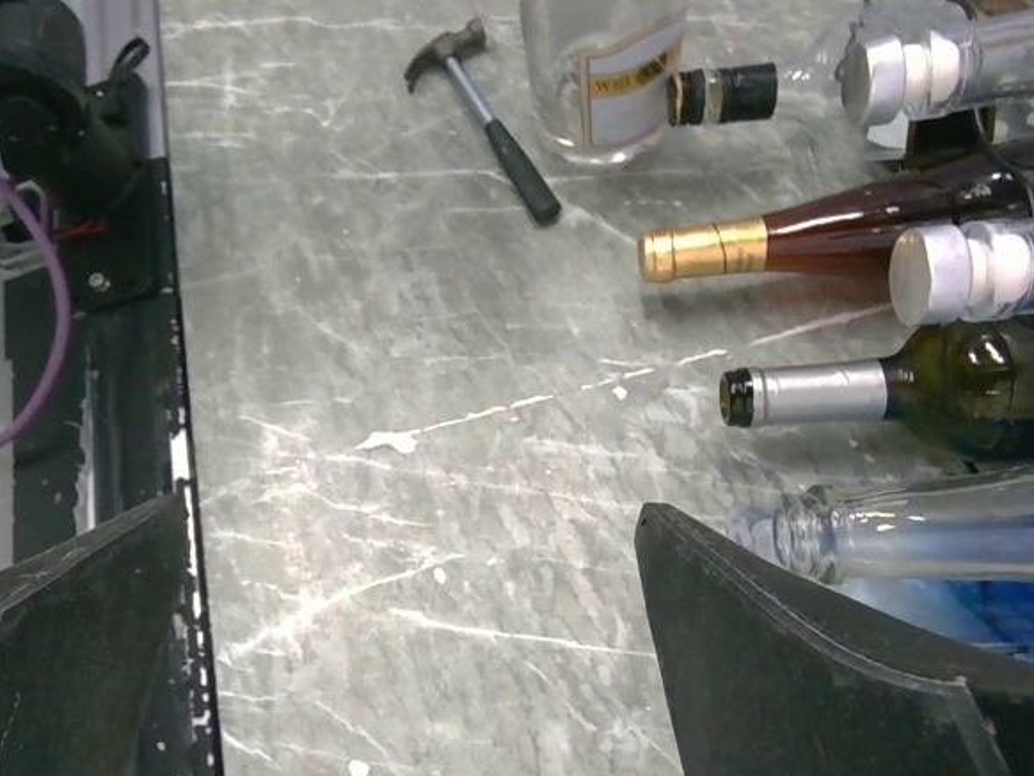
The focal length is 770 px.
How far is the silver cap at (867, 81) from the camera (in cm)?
29.6
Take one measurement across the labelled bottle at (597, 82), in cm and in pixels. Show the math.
Real size ≈ 7.9 cm
Opposite edges: (530, 82), (667, 82)
Size in pixels = 667 - 530 = 137 px
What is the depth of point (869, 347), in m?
0.415
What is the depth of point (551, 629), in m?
0.398
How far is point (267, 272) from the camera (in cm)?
50.9
